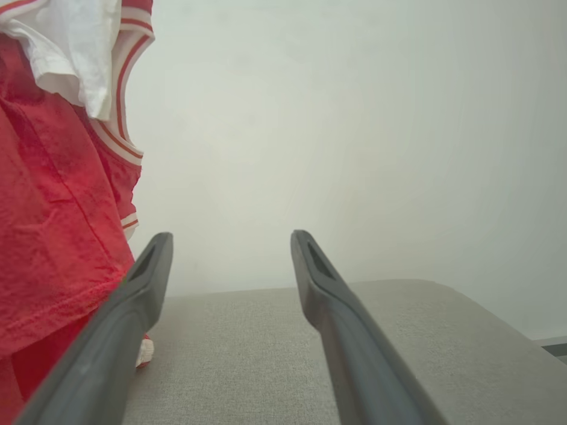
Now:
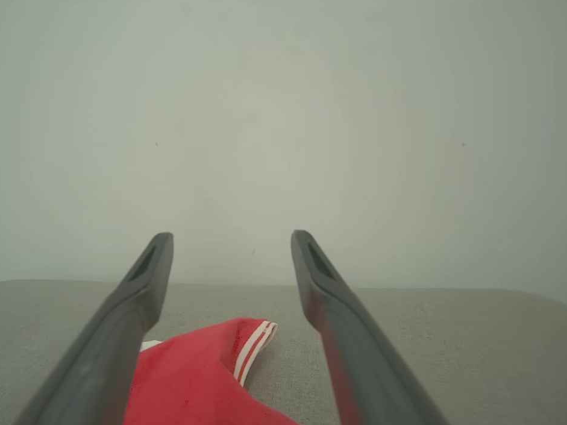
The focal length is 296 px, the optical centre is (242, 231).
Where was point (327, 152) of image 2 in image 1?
[252, 168]
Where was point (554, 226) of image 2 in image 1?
[439, 223]
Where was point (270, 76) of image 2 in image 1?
[197, 101]
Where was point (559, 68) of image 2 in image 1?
[432, 96]
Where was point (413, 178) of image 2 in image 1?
[325, 188]
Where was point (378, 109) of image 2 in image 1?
[292, 130]
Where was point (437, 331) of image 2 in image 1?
hidden
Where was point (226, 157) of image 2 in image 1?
[160, 174]
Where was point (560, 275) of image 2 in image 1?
[449, 264]
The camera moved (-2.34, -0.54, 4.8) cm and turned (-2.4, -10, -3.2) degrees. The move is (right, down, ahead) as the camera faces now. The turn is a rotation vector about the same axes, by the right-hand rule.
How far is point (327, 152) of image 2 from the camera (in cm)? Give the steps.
Match in image 1: (252, 168)
Lens distortion: small
Corrected for the turn = (252, 168) rotated by (2.4, 10, 3.2) degrees = (309, 155)
Disparity in x = 309 - 327 = -18 px
Pixels from centre = 309 - 242 = 67 px
Depth = (focal length * move right - pixels from centre * move ahead) / disparity = (296 * (-2.34) - 67 * 4.8) / (-18) = (-692.64 - 321.6) / (-18) = -1014.24 / (-18) = 56.3 cm
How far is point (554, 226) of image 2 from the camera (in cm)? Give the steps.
Match in image 1: (439, 223)
Lens distortion: too large to triangulate
Depth by eye ~ 50.7 cm
